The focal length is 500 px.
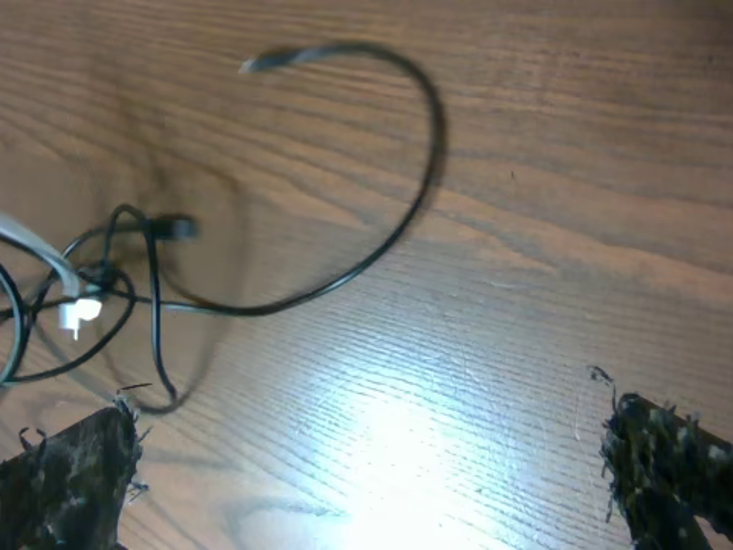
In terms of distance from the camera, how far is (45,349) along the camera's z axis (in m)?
0.408

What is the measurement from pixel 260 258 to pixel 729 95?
266 millimetres

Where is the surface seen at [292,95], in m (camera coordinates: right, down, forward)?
(-0.047, -0.113, 0.310)

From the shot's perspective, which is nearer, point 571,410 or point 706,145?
point 706,145

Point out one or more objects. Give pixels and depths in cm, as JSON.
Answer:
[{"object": "white plug", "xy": [78, 318], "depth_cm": 39.1}]

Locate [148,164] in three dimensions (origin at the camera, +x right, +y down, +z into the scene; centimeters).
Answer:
(-15.8, -8.1, 35.6)

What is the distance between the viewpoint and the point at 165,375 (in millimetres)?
361

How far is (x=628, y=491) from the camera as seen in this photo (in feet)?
0.309

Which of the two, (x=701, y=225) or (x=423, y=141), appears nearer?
(x=701, y=225)

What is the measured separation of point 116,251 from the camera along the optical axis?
372mm

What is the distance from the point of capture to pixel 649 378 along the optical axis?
0.249m

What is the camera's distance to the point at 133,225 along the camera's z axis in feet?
1.194

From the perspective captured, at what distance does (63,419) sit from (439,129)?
378mm

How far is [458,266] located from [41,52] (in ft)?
1.227

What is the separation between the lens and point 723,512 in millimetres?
73

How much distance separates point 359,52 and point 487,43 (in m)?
0.075

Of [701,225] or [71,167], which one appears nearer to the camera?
[701,225]

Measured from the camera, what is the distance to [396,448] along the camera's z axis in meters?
0.300
